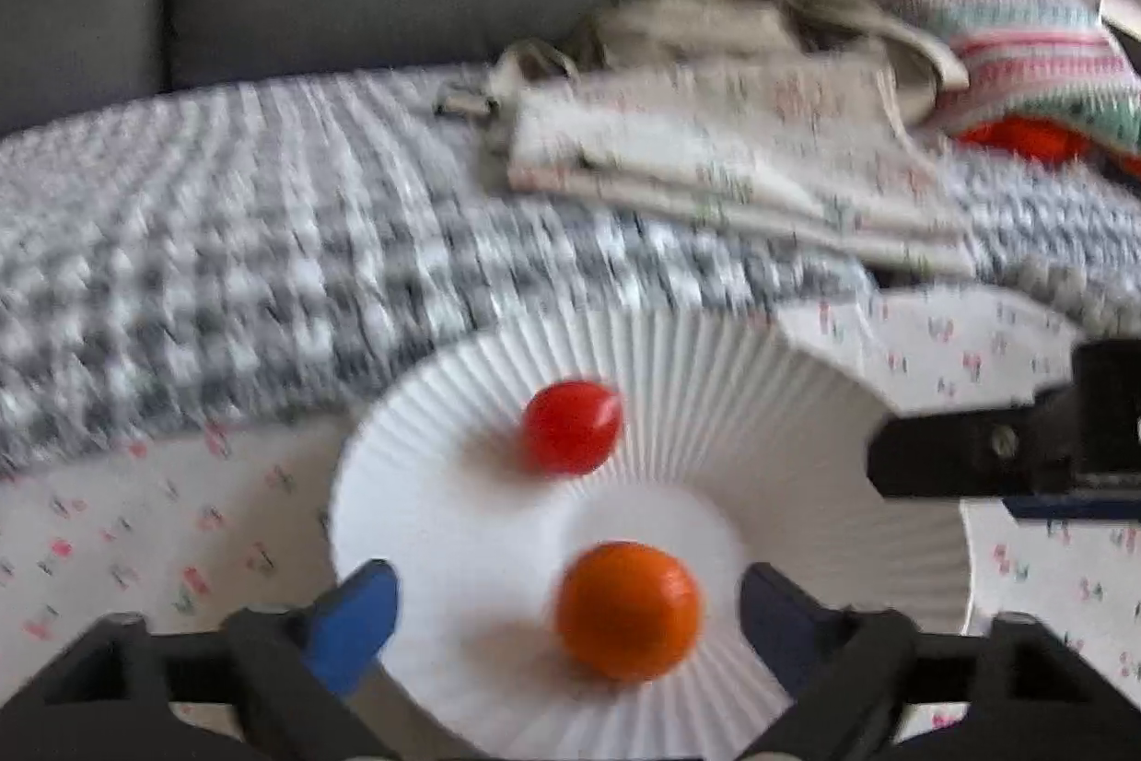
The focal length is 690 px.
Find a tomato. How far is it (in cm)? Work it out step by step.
Location: (572, 426)
Opposite edges: (519, 427), (622, 427)
Span in the image = 622 - 519 = 103 px
Physical span ≈ 3.8 cm
Distance = focal length * physical span / span in the image = 690 * 3.8 / 103 = 25.5 cm
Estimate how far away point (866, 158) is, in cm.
44.6
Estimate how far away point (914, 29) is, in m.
0.49
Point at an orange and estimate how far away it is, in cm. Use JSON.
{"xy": [627, 610], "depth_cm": 17.1}
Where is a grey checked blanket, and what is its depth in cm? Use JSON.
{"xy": [165, 272], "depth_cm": 28.9}
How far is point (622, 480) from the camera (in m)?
0.27
